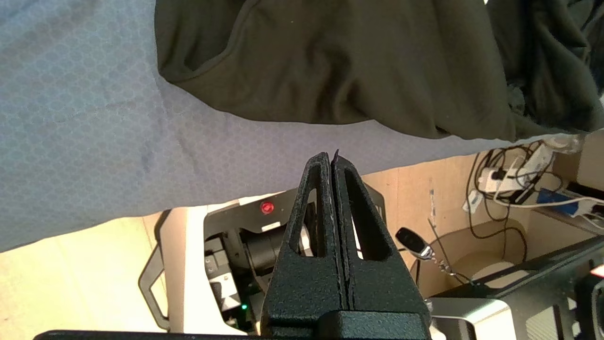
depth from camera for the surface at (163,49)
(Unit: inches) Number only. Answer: 8.3
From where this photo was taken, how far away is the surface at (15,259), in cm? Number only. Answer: 72.5
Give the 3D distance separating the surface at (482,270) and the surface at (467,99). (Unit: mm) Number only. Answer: 1098
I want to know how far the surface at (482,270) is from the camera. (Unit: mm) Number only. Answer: 1149
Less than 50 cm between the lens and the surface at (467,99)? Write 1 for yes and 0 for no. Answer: 1
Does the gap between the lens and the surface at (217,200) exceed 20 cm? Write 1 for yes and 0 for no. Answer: 1
